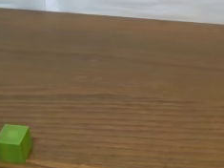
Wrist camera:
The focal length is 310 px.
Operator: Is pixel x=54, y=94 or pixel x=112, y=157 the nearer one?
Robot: pixel x=112, y=157
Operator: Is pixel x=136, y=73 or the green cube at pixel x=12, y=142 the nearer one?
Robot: the green cube at pixel x=12, y=142
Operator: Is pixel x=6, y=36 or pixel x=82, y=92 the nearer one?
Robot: pixel x=82, y=92
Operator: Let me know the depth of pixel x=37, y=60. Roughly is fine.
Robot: 49 cm
